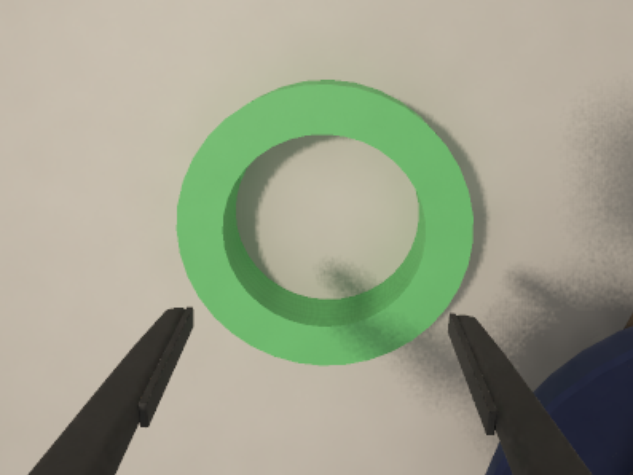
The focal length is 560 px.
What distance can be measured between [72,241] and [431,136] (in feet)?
0.515

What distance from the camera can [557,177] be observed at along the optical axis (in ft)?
0.716

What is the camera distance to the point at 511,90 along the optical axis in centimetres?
20.8

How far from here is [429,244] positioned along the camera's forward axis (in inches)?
8.12

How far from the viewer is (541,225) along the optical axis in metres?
0.226

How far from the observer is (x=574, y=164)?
216 millimetres

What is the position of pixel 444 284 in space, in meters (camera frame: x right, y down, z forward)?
(0.049, 0.018, 0.211)

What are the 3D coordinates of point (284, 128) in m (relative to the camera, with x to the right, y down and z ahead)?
(-0.011, -0.039, 0.195)

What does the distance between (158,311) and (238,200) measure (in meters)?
0.064

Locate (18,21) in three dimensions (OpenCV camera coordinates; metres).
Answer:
(-0.114, -0.083, 0.212)

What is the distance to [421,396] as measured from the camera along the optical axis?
25.7 centimetres

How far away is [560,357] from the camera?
9.67 inches

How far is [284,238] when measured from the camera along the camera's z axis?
23.5 centimetres

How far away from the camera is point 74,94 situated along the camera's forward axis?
0.220 metres
